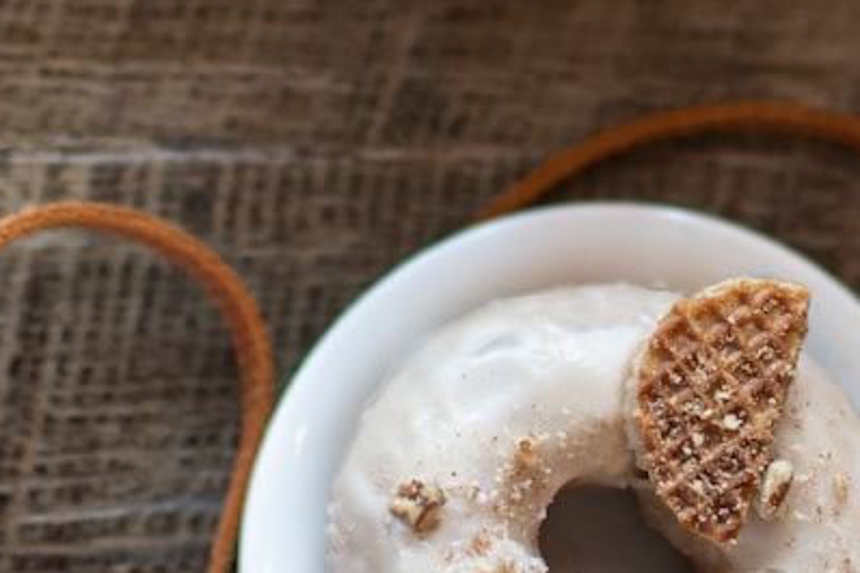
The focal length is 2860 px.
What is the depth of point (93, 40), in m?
0.514
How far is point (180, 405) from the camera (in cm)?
51.0
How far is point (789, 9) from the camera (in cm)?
52.5
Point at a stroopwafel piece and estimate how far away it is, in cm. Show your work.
Location: (718, 398)
Opposite edges: (686, 524), (746, 277)
Size in pixels = √((746 − 686)² + (524 − 277)²) = 254 px
Actual size ≈ 4.1 cm
Distance from the camera = focal length × actual size ÷ size in pixels = 2860 × 4.1 ÷ 254 = 46.2 cm
